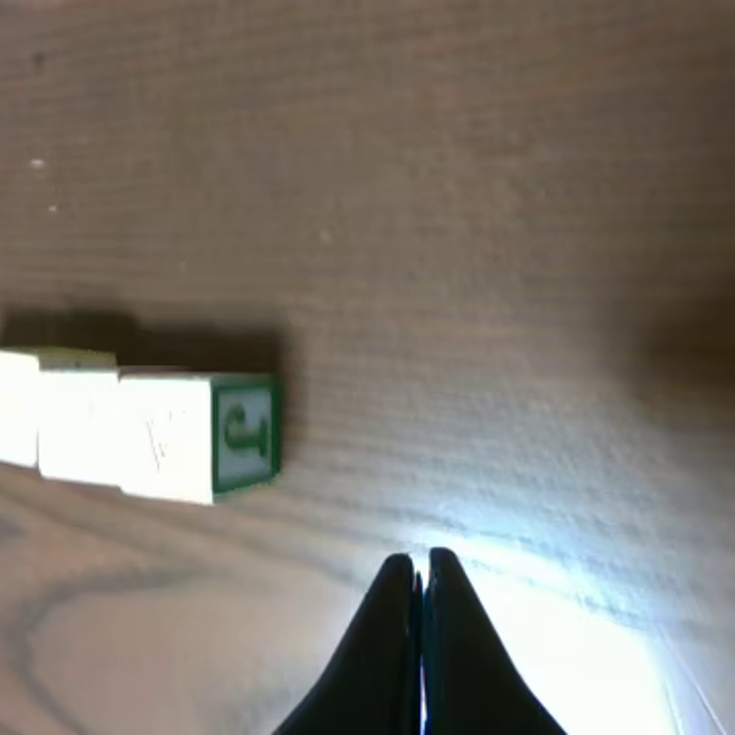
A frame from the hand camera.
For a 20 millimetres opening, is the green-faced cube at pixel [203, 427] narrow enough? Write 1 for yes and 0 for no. 0
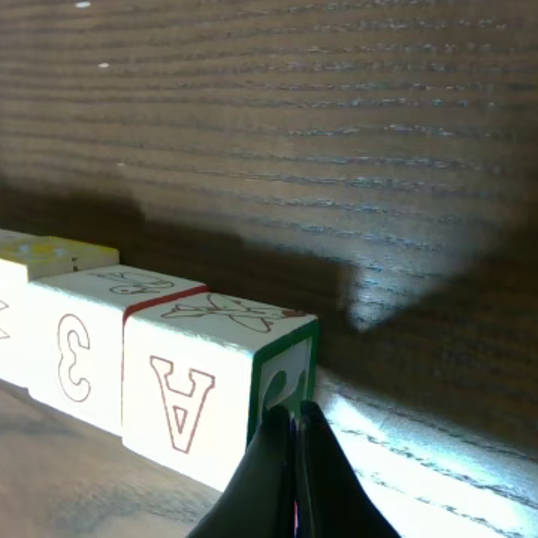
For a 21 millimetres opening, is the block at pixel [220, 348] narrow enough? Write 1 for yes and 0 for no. 0
